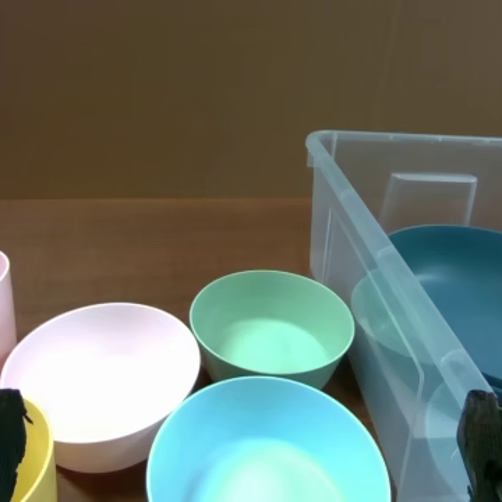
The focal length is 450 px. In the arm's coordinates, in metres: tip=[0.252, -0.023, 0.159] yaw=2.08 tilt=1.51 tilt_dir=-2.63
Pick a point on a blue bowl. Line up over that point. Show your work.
Blue bowl: pixel (261, 441)
Spot straight below the gripper: below the picture
Offset right in the picture ≈ 0.019 m
Offset up in the picture ≈ 0.118 m
Picture right, in the arm's axes = (cos(yaw), sin(yaw)) = (cos(2.08), sin(2.08)) = (-0.487, 0.873)
Picture up, in the arm's axes = (-sin(yaw), cos(yaw)) = (-0.873, -0.487)
Move = offset right · picture right + offset up · picture up = 0.019 · (-0.487, 0.873) + 0.118 · (-0.873, -0.487) = (-0.112, -0.041) m
Goal = tip + move = (0.252, -0.023) + (-0.112, -0.041) = (0.140, -0.064) m
Length of the move = √((-0.112)² + (-0.041)²) = 0.119 m
Already lined up (within 0.02 m)? 0.119 ≥ 0.02, so no
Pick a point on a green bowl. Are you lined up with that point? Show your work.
Green bowl: pixel (274, 328)
Spot straight below the gripper: below the picture
Offset right in the picture ≈ 0.032 m
Offset up in the picture ≈ 0.234 m
Picture right, in the arm's axes = (cos(yaw), sin(yaw)) = (cos(2.08), sin(2.08)) = (-0.487, 0.873)
Picture up, in the arm's axes = (-sin(yaw), cos(yaw)) = (-0.873, -0.487)
Move = offset right · picture right + offset up · picture up = 0.032 · (-0.487, 0.873) + 0.234 · (-0.873, -0.487) = (-0.220, -0.086) m
Goal = tip + move = (0.252, -0.023) + (-0.220, -0.086) = (0.032, -0.109) m
Length of the move = √((-0.220)² + (-0.086)²) = 0.236 m
Lined up (within 0.02 m)? 0.236 ≥ 0.02, so no
